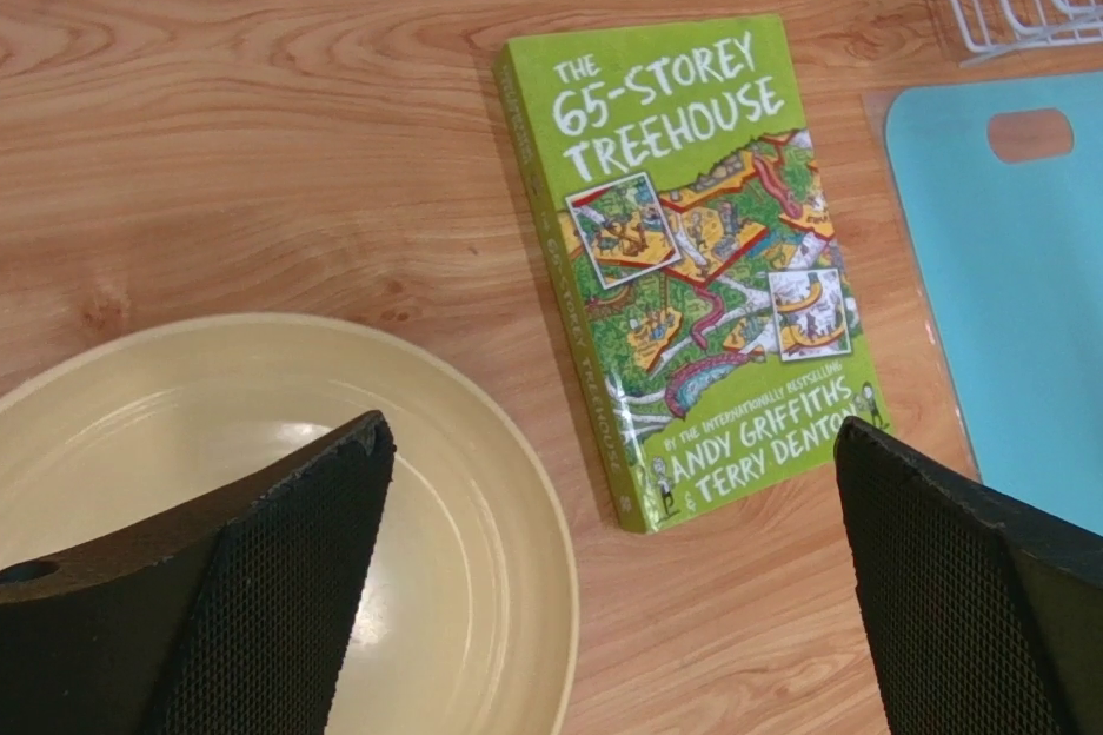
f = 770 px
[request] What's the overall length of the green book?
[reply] 196 mm.
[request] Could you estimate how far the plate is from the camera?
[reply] 235 mm.
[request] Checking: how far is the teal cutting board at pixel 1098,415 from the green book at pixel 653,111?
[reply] 333 mm.
